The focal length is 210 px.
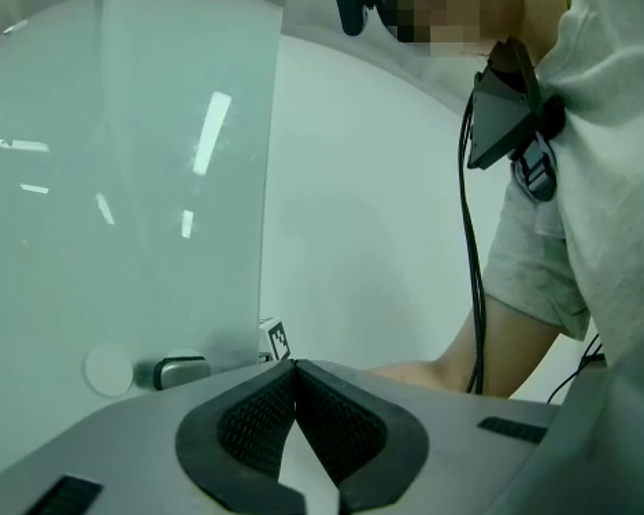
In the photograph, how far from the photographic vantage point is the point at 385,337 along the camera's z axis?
0.449 m

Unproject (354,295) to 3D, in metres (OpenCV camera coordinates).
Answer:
(0.070, 0.081, 0.444)

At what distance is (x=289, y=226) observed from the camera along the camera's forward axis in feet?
1.412

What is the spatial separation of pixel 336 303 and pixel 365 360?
0.142m

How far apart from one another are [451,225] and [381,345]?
470 millimetres

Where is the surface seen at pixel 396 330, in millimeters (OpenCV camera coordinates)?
(178, 170, 465)

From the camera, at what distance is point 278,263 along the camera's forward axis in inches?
15.71

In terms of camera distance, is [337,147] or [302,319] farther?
[337,147]

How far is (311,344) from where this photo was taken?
15.03 inches

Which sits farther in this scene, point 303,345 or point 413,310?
point 413,310

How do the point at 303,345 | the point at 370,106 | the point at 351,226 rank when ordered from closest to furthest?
the point at 303,345 → the point at 351,226 → the point at 370,106

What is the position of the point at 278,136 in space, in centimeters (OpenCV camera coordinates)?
(-10.8, -32.6, 49.9)

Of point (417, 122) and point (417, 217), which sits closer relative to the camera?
point (417, 217)

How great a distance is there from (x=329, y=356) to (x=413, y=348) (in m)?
0.227

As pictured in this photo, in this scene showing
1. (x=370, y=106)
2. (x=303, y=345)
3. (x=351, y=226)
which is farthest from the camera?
(x=370, y=106)

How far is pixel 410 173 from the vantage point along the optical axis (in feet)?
2.084

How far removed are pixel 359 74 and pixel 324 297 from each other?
3.256 feet

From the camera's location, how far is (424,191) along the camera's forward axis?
0.635 m

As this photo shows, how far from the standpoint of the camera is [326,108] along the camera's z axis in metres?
0.601

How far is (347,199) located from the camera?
0.508 m

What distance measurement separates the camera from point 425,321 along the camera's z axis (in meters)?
0.504

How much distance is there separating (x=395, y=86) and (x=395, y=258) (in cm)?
90.7

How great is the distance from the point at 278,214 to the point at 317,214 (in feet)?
0.289
